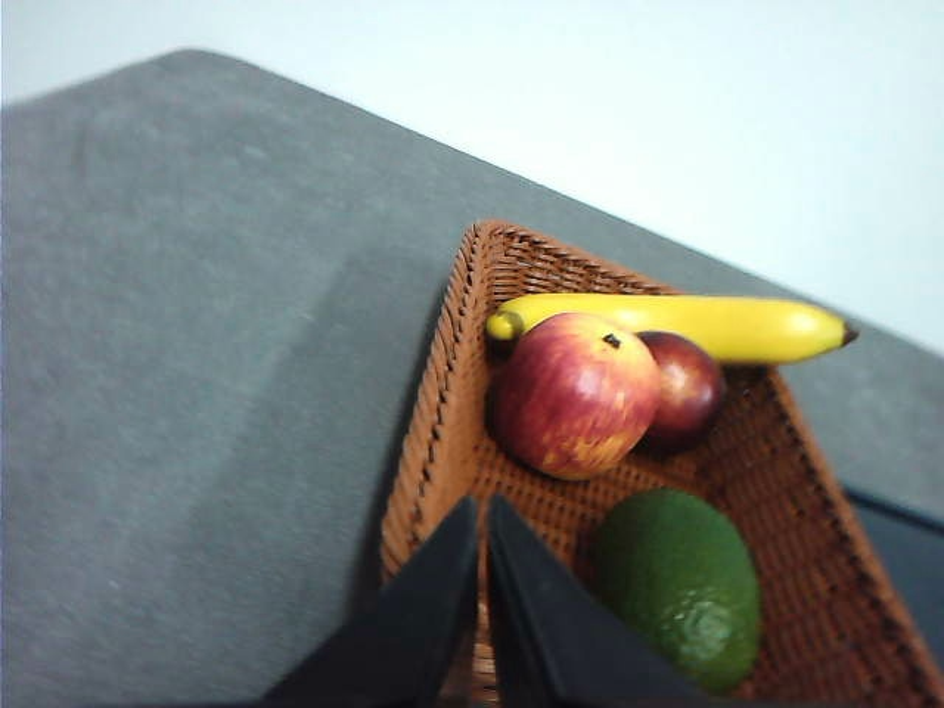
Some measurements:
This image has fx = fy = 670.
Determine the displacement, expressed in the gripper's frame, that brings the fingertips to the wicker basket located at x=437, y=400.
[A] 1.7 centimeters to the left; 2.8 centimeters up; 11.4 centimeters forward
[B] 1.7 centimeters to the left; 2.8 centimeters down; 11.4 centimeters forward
[B]
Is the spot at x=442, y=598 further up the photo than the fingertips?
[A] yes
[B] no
[B]
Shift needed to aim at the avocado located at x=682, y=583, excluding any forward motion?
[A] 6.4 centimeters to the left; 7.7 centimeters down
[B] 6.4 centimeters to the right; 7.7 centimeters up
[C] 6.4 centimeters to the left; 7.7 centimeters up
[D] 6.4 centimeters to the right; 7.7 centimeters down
[D]
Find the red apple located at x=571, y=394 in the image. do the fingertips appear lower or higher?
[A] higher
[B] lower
[B]
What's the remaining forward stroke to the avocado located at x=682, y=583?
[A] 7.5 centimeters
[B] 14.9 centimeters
[A]
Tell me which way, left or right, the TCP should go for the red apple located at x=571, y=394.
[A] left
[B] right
[B]
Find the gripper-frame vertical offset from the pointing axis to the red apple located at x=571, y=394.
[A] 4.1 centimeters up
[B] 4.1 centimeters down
[B]
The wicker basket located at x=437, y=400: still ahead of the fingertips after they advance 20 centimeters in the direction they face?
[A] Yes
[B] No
[B]
